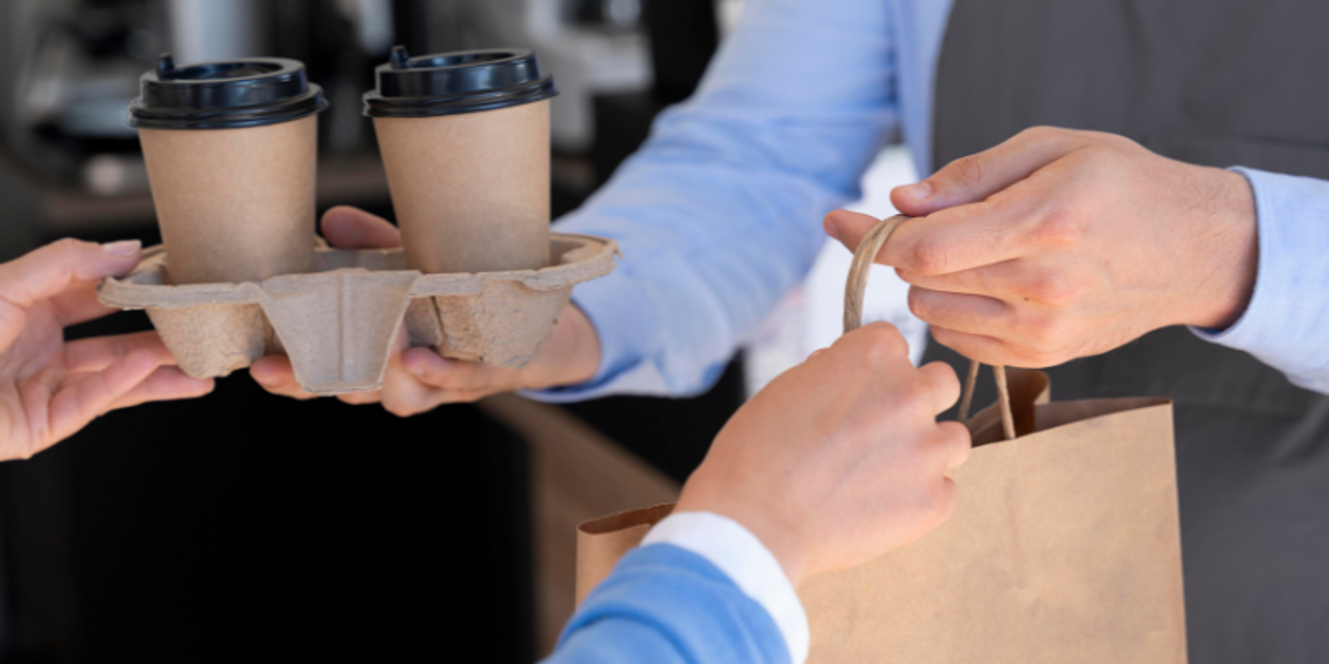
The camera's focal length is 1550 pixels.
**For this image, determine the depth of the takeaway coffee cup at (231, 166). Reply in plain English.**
It's about 65.4cm away.

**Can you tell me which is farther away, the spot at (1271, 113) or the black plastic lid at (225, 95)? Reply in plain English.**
The spot at (1271, 113), I'd say.

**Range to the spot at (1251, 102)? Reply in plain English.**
Looks like 77.7cm.

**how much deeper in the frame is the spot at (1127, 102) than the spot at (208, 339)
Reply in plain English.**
Around 14.6cm deeper.

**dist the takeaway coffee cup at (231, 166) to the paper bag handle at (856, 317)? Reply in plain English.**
Best guess: 26.9cm.

